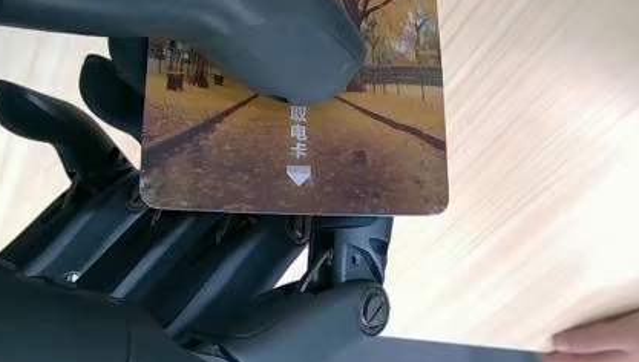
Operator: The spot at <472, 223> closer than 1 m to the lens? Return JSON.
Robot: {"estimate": true}
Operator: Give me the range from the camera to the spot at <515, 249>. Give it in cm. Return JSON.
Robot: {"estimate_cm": 46.7}
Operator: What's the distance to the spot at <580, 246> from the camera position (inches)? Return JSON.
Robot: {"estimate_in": 19.0}
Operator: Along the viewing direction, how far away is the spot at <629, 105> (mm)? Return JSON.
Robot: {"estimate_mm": 355}
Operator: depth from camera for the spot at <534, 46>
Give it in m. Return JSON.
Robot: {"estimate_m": 0.310}
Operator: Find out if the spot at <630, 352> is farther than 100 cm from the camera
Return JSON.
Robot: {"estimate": false}
